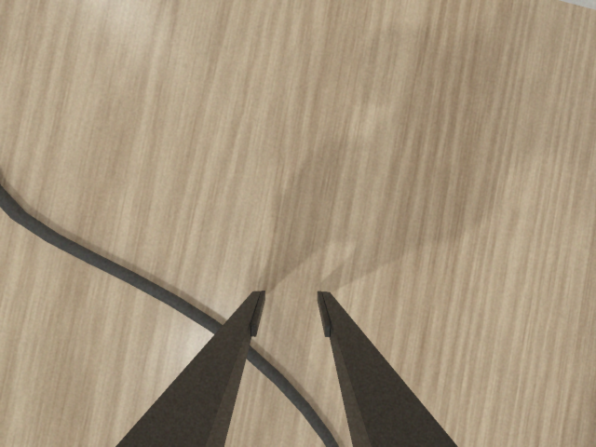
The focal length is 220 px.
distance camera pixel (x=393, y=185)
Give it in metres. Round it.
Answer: 0.13 m
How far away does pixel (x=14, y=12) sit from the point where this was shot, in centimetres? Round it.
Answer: 12 cm
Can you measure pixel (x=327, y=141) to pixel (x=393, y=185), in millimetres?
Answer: 47 mm
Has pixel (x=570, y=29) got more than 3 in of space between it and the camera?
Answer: yes
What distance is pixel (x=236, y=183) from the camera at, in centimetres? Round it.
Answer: 13 cm
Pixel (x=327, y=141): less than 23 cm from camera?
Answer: yes
